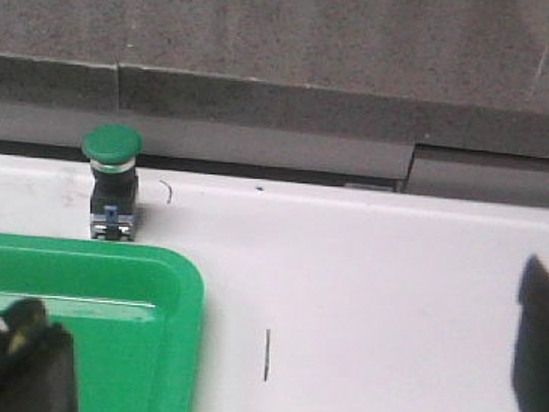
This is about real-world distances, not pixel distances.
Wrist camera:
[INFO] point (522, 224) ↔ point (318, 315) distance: 0.193 metres.
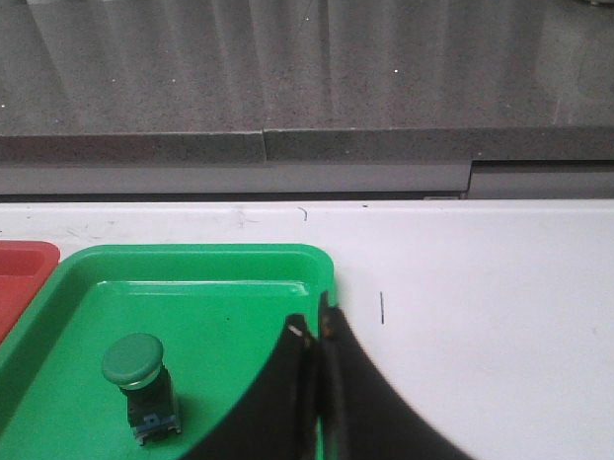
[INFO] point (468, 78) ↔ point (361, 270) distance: 0.296 metres.
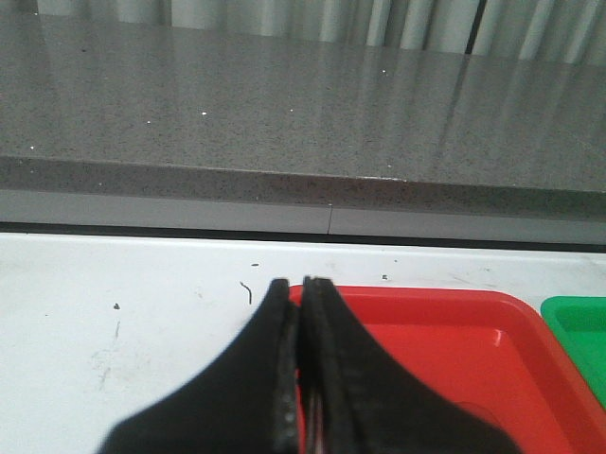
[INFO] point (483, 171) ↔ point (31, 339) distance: 0.505 metres.
